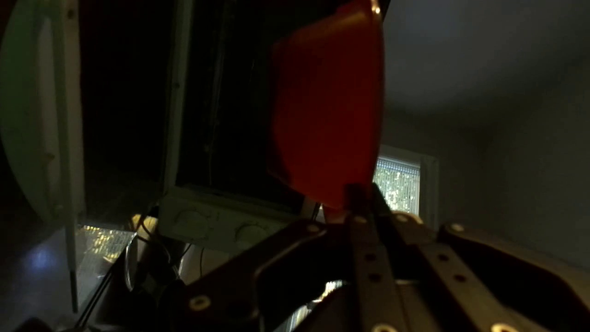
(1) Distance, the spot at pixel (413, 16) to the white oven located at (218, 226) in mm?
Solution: ~1714 mm
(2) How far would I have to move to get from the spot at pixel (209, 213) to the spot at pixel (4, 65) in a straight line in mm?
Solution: ~264 mm
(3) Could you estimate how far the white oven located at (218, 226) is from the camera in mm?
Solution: ~406 mm
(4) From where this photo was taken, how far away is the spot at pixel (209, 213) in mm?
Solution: ~401 mm
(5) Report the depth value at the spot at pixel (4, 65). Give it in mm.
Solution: ~160 mm
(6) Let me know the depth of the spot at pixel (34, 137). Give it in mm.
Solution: ~180 mm
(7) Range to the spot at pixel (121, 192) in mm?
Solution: ~309 mm
